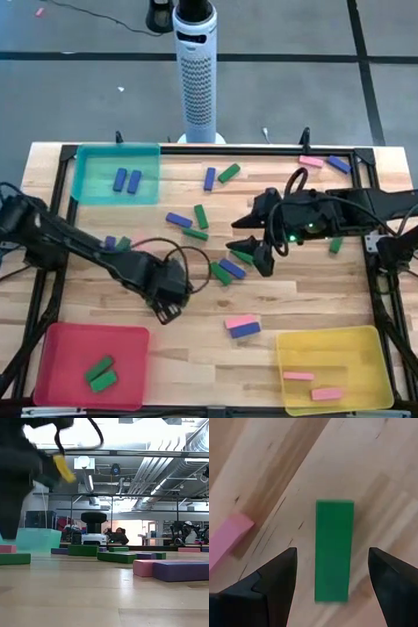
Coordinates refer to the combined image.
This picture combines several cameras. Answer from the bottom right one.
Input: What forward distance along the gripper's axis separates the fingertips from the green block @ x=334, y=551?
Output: 2.2 cm.
